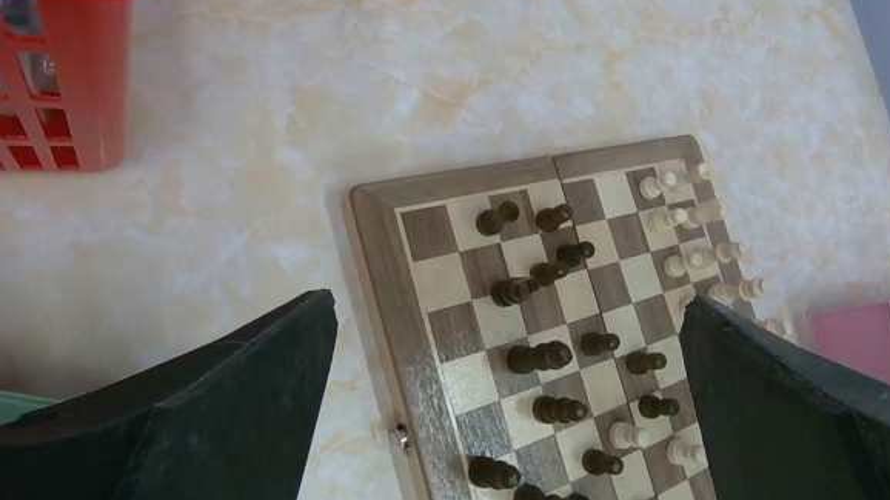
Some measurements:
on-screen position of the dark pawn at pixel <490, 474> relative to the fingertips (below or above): below
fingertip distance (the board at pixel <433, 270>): 21 cm
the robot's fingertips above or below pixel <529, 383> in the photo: above
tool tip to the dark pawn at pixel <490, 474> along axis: 3 cm
